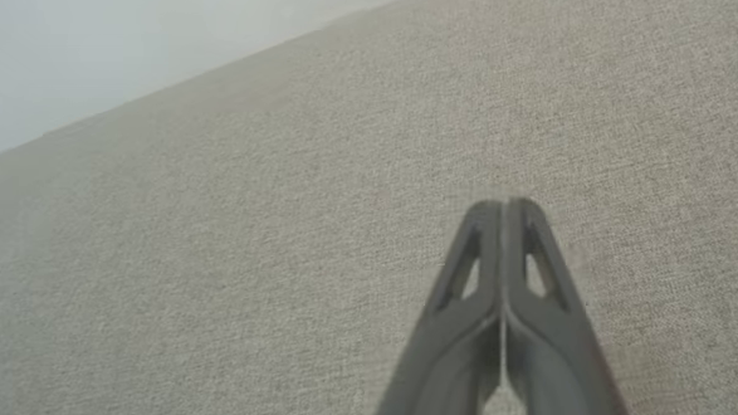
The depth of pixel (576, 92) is 25 centimetres.
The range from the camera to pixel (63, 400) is 29 centimetres.
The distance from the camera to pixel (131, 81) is 74 centimetres.
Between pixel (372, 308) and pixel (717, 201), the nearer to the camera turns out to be pixel (717, 201).
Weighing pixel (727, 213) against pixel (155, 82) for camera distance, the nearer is pixel (727, 213).
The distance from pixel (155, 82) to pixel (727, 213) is 67 centimetres.
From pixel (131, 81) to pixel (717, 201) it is 68 centimetres.
